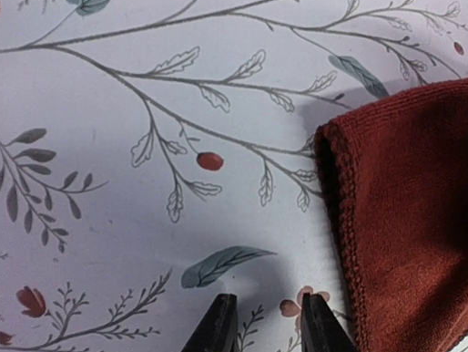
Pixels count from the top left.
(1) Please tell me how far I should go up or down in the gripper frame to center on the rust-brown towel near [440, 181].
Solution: 2.6 cm up
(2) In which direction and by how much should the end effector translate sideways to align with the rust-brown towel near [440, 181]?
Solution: 7.0 cm to the right
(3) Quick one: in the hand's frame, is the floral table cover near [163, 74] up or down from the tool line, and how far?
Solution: 6.9 cm up
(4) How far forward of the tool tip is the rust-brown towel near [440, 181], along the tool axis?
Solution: 3.5 cm
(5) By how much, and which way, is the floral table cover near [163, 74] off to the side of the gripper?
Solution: 3.3 cm to the left
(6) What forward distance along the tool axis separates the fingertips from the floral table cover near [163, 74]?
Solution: 2.8 cm
